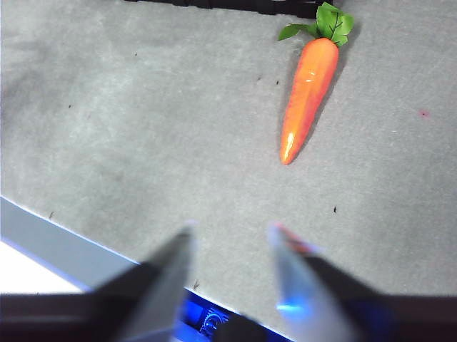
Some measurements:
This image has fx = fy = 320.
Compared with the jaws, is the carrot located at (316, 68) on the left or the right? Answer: To reach the carrot located at (316, 68), the hand has to go right.
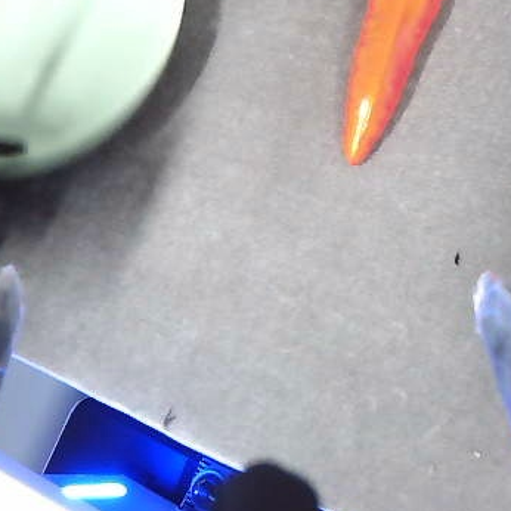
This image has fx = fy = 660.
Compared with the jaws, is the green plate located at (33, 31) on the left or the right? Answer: To reach the green plate located at (33, 31), the hand has to go left.
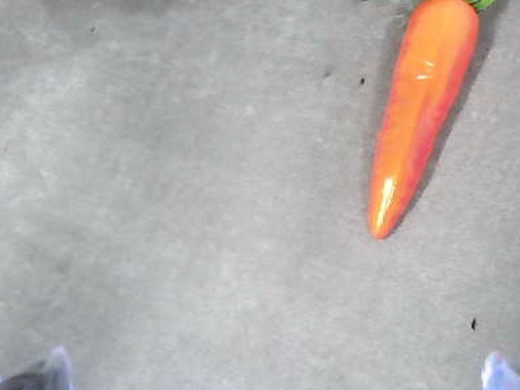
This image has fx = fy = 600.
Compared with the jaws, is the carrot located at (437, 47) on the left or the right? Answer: To reach the carrot located at (437, 47), the hand has to go right.
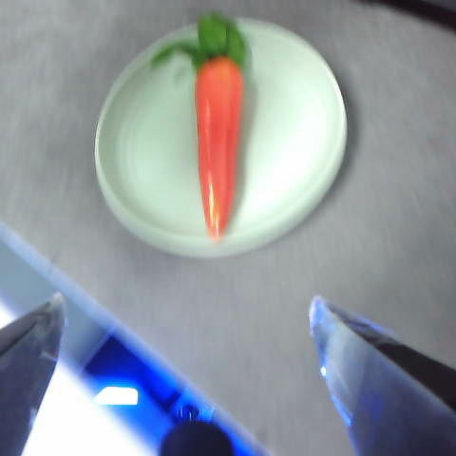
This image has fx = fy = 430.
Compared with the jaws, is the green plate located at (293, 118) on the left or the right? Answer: To reach the green plate located at (293, 118), the hand has to go right.
